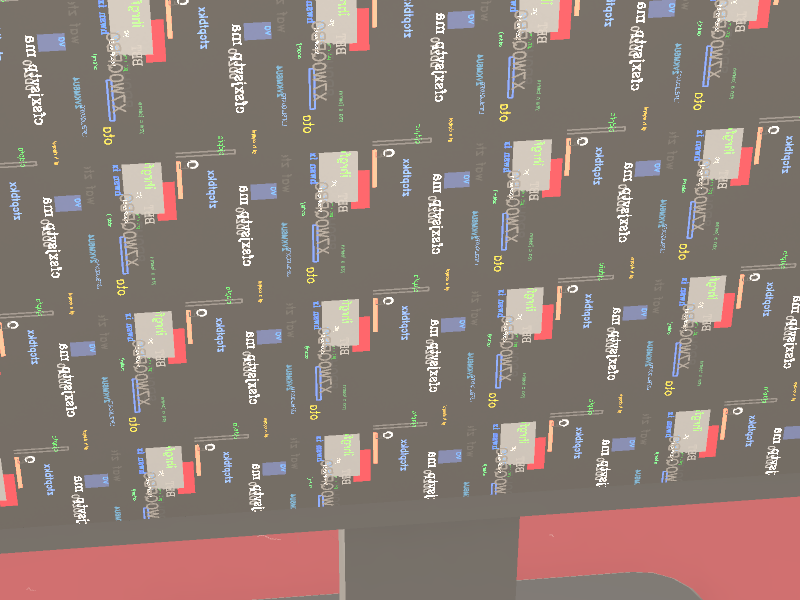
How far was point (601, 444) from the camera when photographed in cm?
76.1

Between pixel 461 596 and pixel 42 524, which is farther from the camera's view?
pixel 461 596

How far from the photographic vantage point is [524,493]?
77.2 cm

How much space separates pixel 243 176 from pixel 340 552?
183 mm

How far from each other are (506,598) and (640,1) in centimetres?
23.8

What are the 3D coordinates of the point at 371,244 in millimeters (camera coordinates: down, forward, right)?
(-15, 700, -8)

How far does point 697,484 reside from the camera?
0.78 meters

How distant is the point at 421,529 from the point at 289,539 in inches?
6.76

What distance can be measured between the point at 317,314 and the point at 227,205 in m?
0.05

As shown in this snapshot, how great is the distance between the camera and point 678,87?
67.6cm

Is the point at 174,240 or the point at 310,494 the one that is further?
the point at 310,494

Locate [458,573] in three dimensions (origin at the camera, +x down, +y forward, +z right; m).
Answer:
(0.087, 0.806, 0.019)

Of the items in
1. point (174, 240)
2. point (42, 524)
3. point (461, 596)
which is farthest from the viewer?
point (461, 596)

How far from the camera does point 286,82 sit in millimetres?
661

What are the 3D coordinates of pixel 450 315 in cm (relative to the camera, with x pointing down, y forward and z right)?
(0.4, 72.0, 1.4)

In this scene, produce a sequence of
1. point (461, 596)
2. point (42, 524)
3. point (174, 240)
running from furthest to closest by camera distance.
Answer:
point (461, 596)
point (42, 524)
point (174, 240)

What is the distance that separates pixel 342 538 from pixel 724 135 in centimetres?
19.8

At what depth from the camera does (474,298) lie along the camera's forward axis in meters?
0.72

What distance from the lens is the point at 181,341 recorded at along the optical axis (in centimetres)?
71.6

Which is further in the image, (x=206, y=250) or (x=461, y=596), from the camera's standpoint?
(x=461, y=596)

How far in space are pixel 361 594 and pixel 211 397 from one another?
0.11m

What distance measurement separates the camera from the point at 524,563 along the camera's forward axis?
0.95m

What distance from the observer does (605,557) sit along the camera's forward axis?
94.9 cm
